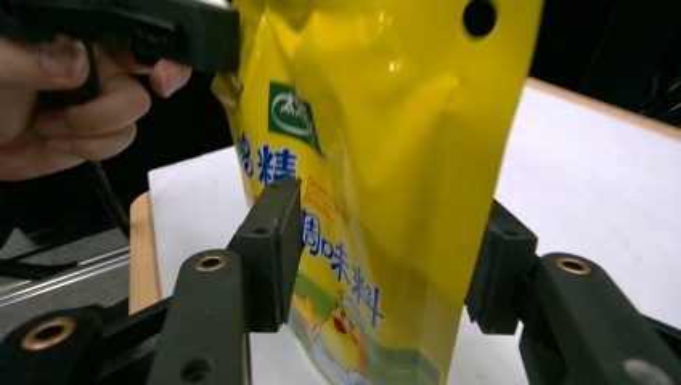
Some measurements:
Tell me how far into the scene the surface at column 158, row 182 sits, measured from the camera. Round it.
38 centimetres

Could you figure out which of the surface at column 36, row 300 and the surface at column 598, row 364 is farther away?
the surface at column 36, row 300

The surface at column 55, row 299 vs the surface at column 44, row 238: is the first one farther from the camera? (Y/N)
N

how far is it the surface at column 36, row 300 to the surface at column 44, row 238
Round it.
29 centimetres

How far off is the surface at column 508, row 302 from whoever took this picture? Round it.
8 centimetres

